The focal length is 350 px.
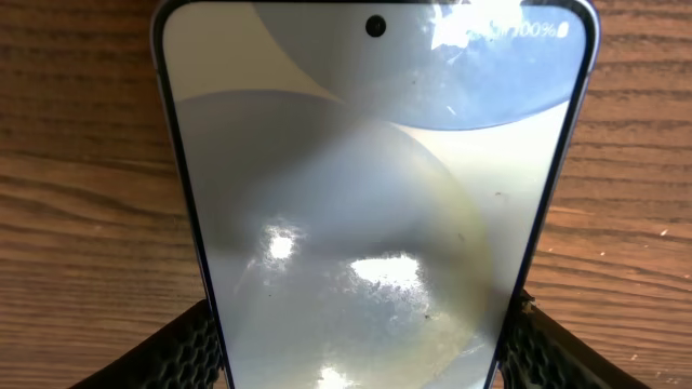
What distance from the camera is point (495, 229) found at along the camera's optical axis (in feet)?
0.242

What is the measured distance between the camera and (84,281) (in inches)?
4.16

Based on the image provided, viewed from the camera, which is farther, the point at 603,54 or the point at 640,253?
the point at 640,253

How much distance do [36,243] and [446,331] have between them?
0.114m

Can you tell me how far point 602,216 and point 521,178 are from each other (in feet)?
0.198

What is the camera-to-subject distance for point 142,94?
81 millimetres

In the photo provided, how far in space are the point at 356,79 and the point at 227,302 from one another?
5.8cm

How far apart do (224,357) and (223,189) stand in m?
0.049

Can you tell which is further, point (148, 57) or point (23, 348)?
point (23, 348)

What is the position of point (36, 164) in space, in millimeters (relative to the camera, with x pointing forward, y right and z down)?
(87, -78, -8)

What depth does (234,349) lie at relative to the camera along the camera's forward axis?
8.9 centimetres

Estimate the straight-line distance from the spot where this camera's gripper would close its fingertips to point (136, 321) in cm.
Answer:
7.2

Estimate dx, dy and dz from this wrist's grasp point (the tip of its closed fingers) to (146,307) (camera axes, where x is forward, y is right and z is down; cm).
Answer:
(1.7, -6.4, 0.3)

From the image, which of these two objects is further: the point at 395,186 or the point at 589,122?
the point at 589,122

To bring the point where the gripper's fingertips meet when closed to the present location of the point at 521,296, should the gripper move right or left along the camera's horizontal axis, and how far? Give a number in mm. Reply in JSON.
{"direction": "right", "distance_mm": 43}

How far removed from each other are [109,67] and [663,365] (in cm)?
22.4

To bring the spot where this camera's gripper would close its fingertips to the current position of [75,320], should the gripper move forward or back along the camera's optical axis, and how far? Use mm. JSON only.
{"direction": "forward", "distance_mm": 18}

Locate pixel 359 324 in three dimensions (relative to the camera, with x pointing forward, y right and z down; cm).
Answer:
(8.5, 0.3, 3.1)

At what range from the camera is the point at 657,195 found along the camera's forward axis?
0.345 ft

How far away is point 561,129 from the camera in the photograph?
0.065 m

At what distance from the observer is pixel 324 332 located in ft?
0.281

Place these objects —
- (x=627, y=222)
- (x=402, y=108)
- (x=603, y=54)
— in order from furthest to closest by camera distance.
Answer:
1. (x=627, y=222)
2. (x=603, y=54)
3. (x=402, y=108)

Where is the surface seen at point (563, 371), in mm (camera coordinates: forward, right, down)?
(65, 41, 33)

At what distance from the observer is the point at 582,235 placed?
110mm

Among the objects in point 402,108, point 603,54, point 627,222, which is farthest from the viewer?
point 627,222

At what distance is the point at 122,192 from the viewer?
9.3 centimetres

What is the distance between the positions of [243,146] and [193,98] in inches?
0.47
